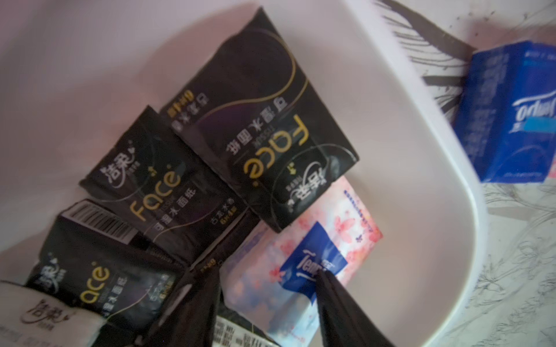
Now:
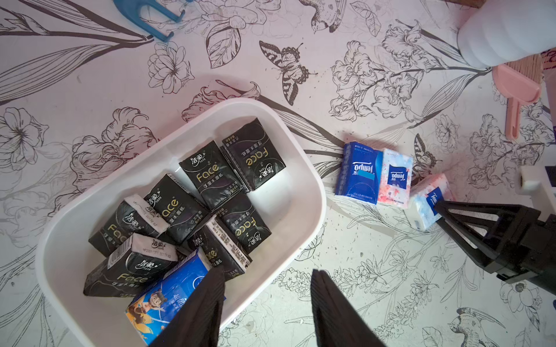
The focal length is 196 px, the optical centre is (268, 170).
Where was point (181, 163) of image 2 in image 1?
[84, 183]
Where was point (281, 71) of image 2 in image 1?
out of view
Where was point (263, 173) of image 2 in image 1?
[299, 193]
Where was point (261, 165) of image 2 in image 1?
[289, 171]
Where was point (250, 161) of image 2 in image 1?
[256, 167]
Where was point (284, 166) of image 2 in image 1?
[355, 158]
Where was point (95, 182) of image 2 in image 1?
out of view
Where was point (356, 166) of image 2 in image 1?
[522, 111]
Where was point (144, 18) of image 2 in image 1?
out of view
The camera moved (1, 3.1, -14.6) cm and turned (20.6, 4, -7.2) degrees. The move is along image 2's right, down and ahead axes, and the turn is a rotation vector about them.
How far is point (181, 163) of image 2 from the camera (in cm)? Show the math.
Match in image 1: (84, 183)
Lens distortion: small
With the camera's turn undone = (84, 183) rotated by (-20.6, -4, 7.2) degrees = (36, 234)
Parallax in x = 36 - 181 = -145 px
Pixels from centre = 36 - 268 = -232 px
Depth = (focal length × move right - pixels from centre × move ahead) / parallax = (196 × 1 - (-232) × (-14.6)) / (-145) = (196 - 3387.2) / (-145) = -3191.2 / (-145) = 22.0 cm
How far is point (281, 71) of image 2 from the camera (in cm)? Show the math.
Match in image 1: out of view, so can't triangulate
Estimated depth ≈ 28.1 cm
